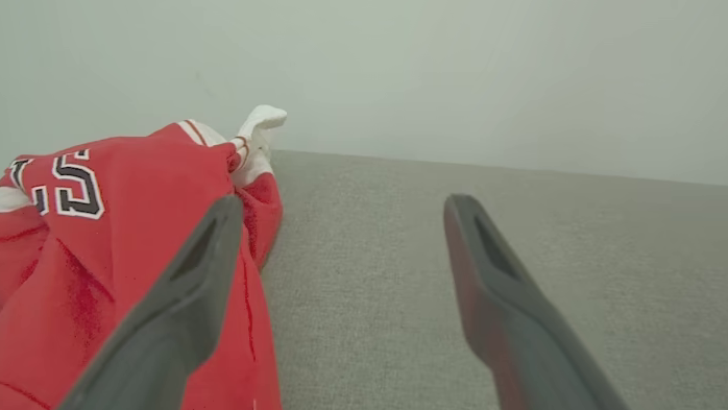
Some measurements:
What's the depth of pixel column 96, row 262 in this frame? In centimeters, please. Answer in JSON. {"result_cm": 26.0}
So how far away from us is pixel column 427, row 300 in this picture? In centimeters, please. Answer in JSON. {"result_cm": 30.1}
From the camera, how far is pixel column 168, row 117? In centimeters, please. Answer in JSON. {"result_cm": 68.0}
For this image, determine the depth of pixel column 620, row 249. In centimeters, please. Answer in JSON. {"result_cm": 35.6}
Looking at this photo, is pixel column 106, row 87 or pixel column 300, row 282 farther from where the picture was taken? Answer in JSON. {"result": "pixel column 106, row 87"}
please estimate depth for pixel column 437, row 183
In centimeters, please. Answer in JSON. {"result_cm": 44.1}
